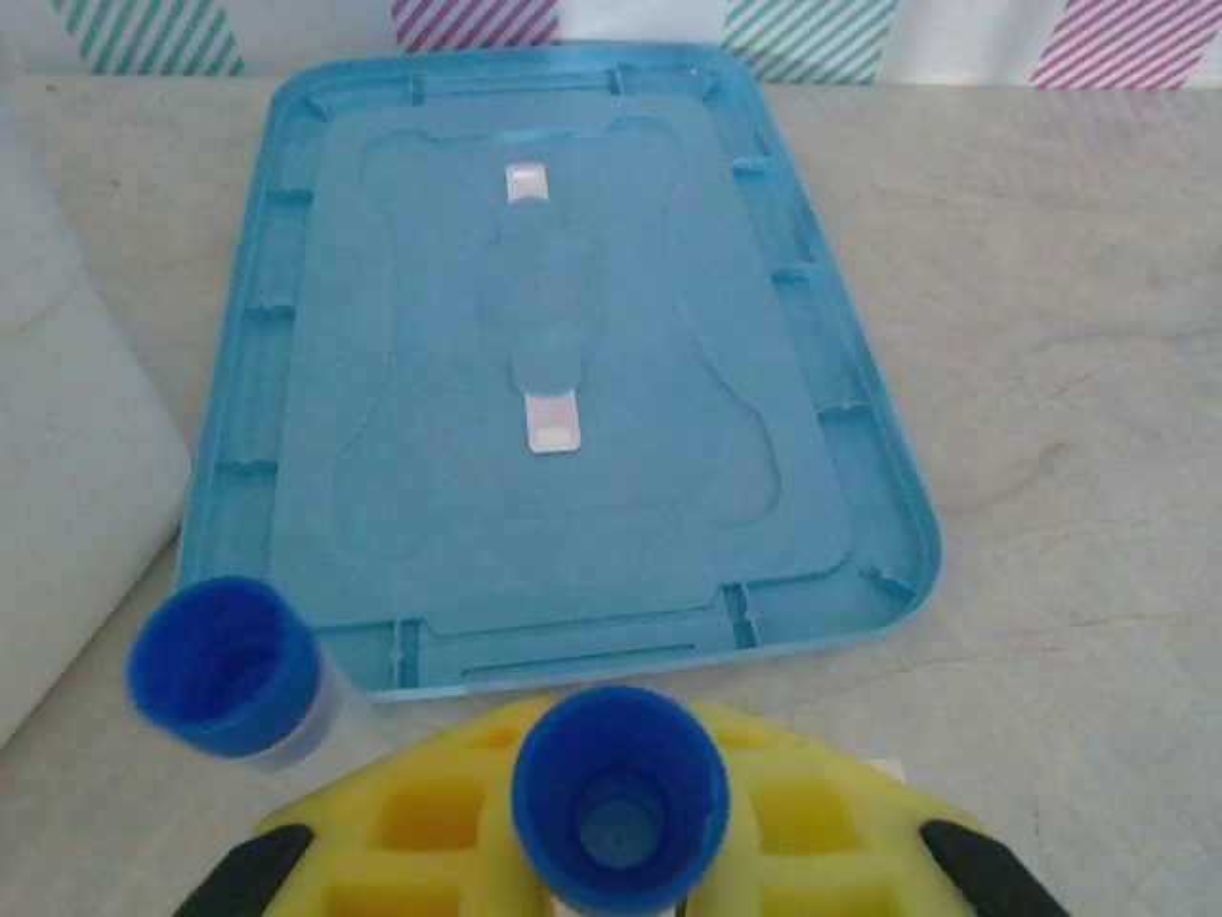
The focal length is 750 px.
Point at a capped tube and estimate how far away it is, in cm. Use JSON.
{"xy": [615, 765], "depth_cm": 7.1}
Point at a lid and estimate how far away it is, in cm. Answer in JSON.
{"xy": [573, 344], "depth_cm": 29.9}
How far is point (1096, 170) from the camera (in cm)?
37.9
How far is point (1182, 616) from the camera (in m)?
0.248
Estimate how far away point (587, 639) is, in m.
0.234
